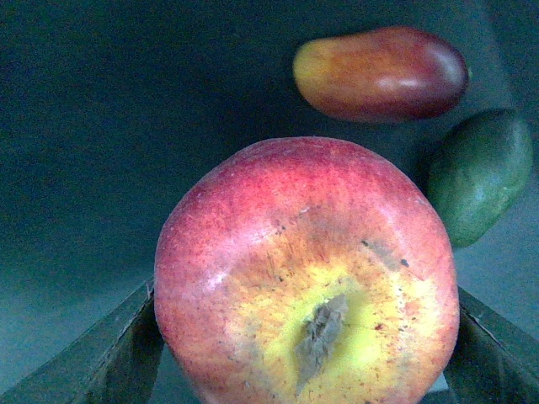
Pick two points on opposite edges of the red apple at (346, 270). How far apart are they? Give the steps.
Actual size ≈ 6.6 cm
Edge pixels: (155, 270), (454, 270)
Size in the image = 454 − 155 = 299 px
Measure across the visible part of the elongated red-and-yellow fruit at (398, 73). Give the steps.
Actual size ≈ 11.3 cm
Edge pixels: (297, 85), (466, 66)
Size in the image = √((466 − 297)² + (85 − 66)²) = 170 px
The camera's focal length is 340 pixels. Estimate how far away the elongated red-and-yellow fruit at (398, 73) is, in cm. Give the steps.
Distance from the camera = focal length × actual size ÷ size in the image = 340 × 11.3 ÷ 170 = 22.6 cm
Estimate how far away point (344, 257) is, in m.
0.065
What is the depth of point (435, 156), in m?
0.242
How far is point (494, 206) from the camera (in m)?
0.213
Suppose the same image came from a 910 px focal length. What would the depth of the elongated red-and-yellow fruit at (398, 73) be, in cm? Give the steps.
Distance from the camera = focal length × actual size ÷ size in the image = 910 × 11.3 ÷ 170 = 60.5 cm
